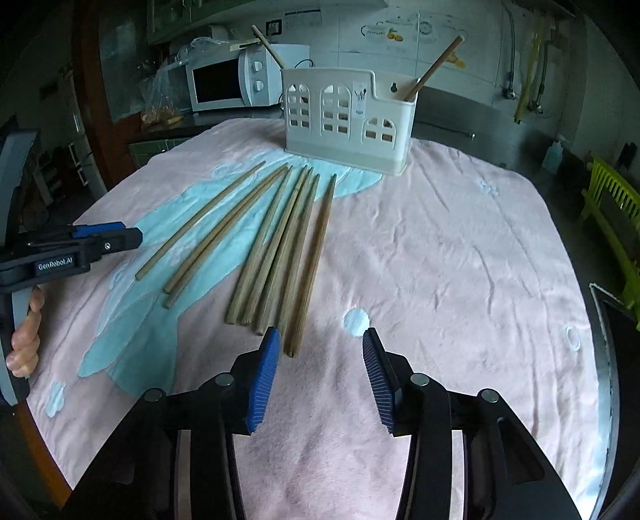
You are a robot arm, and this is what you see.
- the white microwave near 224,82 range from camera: 0.661 metres
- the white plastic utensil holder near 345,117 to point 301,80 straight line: 0.086 metres
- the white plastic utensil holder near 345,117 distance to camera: 0.280 metres
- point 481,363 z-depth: 0.139 metres
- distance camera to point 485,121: 0.671 metres
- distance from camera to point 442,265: 0.199 metres
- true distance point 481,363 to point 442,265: 0.093 metres
